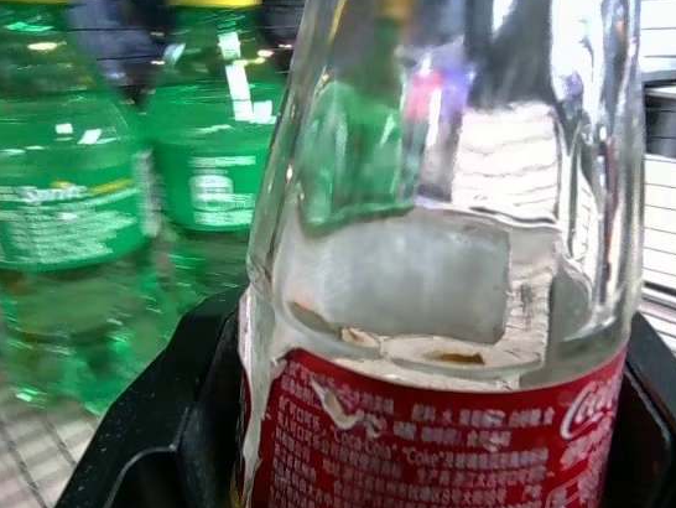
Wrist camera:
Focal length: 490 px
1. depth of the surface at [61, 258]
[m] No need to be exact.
approx. 0.16 m
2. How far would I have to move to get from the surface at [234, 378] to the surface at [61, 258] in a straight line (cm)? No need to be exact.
approx. 12 cm
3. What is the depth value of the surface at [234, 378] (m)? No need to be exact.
approx. 0.07 m
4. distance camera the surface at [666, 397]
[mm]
approx. 59 mm
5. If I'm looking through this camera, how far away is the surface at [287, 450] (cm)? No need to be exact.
approx. 6 cm
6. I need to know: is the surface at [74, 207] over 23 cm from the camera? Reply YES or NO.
NO
